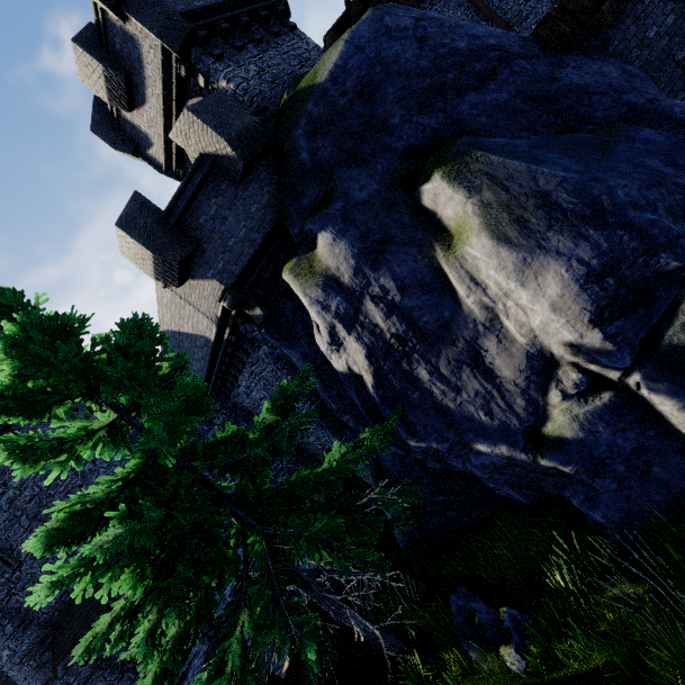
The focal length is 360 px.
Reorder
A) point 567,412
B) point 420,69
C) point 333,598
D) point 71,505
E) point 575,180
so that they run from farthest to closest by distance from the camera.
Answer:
point 420,69
point 333,598
point 567,412
point 575,180
point 71,505

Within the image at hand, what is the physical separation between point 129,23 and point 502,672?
55.9ft

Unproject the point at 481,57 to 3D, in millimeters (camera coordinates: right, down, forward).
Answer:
(3077, -6277, 7807)

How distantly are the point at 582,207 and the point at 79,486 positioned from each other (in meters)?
22.5

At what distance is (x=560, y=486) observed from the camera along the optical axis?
6198 millimetres

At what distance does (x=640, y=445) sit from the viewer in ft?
17.8

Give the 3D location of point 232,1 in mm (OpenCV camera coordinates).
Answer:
(-3511, -10873, 11302)

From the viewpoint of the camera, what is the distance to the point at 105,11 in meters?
10.4

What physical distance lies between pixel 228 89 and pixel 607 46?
10.0 metres

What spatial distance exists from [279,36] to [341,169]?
327 inches

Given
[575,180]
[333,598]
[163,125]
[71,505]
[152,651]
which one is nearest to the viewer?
[152,651]

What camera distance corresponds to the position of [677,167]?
5454 millimetres

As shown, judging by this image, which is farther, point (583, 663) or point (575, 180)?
point (575, 180)

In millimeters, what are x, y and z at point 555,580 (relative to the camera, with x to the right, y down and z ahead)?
(3599, 4030, 6145)

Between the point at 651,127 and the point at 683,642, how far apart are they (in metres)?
8.11

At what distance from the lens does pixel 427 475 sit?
8.80m

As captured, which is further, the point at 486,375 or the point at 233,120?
the point at 233,120

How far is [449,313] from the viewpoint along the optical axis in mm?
6754

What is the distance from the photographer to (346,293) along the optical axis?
774 centimetres

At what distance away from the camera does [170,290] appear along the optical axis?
38.7ft

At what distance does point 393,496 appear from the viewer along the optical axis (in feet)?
22.4

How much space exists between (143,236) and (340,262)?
5424 mm
